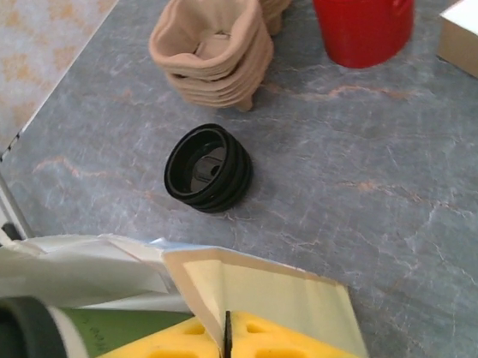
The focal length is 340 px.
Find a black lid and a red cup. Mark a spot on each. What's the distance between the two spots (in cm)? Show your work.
Black lid: at (208, 174), depth ≈ 35.4 cm
Red cup: at (364, 30), depth ≈ 30.6 cm
Difference across the image ≈ 19.5 cm
Depth difference = 35.4 - 30.6 = 4.8 cm
Distance = sqrt(difference across the image^2 + depth difference^2) = sqrt(19.5^2 + 4.8^2) = 20.1 cm
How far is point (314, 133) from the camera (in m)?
0.365
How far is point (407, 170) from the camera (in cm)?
31.4
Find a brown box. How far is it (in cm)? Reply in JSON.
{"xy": [469, 50], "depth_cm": 28.3}
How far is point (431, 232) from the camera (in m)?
0.293
